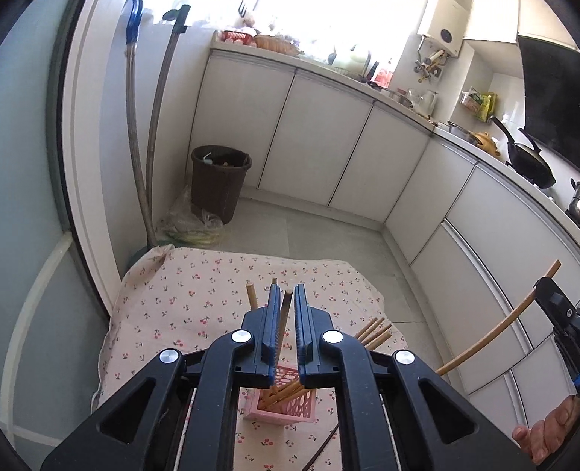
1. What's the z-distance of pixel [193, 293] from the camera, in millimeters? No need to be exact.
Pixel [193, 293] is at a depth of 415 millimeters.
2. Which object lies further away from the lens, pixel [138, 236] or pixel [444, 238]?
Measured from the camera, the farther of pixel [138, 236] and pixel [444, 238] is pixel [444, 238].
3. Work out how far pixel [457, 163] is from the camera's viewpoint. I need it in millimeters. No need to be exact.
The depth of pixel [457, 163] is 850 millimeters.
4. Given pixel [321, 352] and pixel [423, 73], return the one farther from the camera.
Of pixel [321, 352] and pixel [423, 73], the more remote from the camera is pixel [423, 73].
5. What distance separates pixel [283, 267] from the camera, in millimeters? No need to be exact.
Along the camera's viewing axis, pixel [283, 267] is 543 millimeters out.
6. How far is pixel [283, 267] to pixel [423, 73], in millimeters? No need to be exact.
The vector from pixel [283, 267] to pixel [423, 73] has a length of 1779 millimeters.
